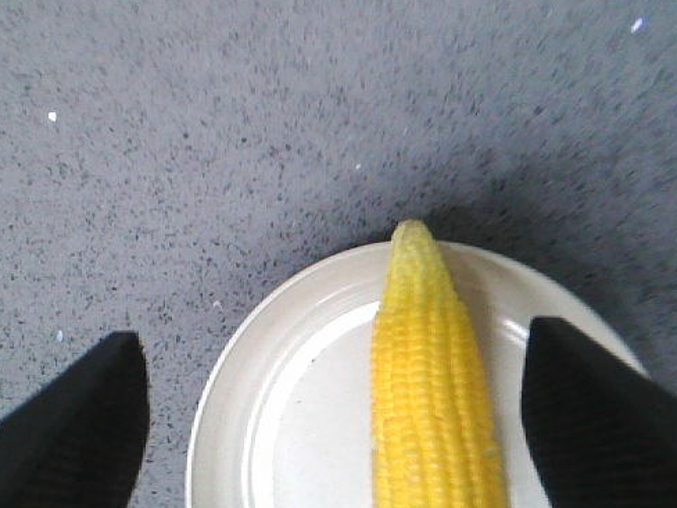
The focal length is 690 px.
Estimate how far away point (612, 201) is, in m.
0.293
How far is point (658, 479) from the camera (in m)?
0.078
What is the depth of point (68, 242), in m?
0.374
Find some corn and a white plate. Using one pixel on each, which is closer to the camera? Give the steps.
Corn: pixel (440, 496), depth: about 24.4 cm
White plate: pixel (280, 444), depth: about 30.8 cm
Depths: 24.4 < 30.8
Closer: corn
